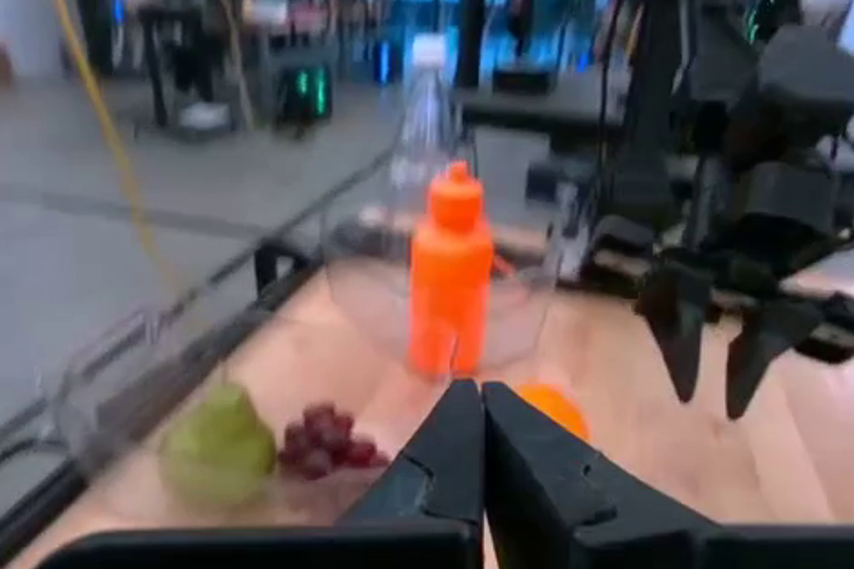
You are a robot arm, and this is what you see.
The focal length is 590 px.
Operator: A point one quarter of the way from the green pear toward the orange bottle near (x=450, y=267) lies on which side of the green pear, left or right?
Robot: right
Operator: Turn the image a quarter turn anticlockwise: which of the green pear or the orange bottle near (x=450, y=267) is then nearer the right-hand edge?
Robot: the green pear
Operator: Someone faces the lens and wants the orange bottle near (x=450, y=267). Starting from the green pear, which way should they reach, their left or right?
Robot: left
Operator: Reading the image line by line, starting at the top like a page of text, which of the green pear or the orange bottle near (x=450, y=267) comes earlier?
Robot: the orange bottle
